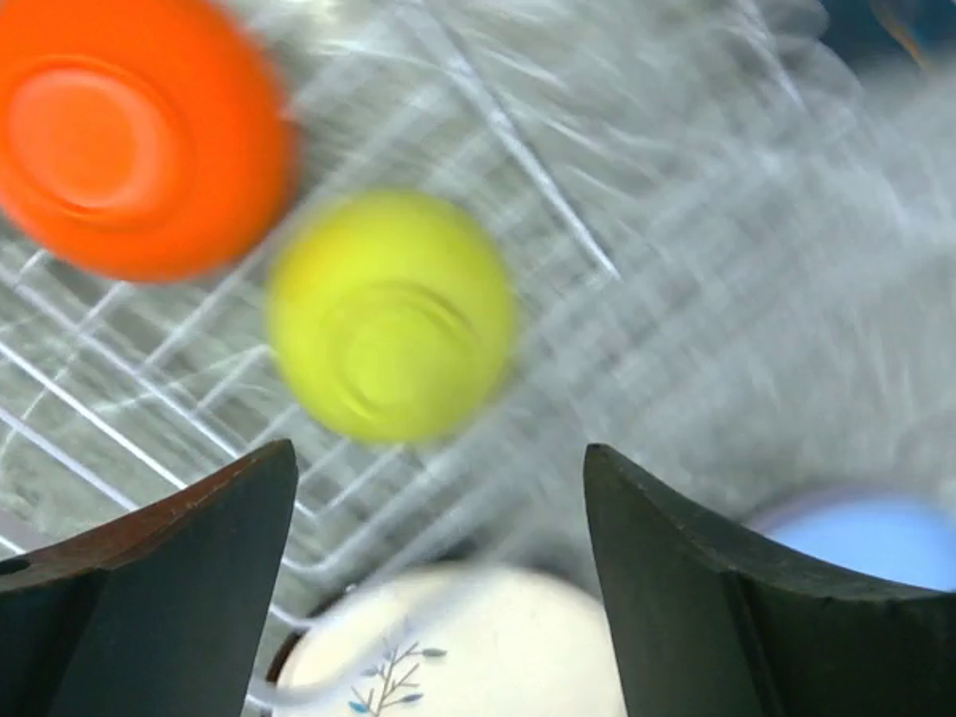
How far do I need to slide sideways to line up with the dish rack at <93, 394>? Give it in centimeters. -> 17.0 cm left
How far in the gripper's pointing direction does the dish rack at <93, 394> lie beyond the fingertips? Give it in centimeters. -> approx. 10.1 cm
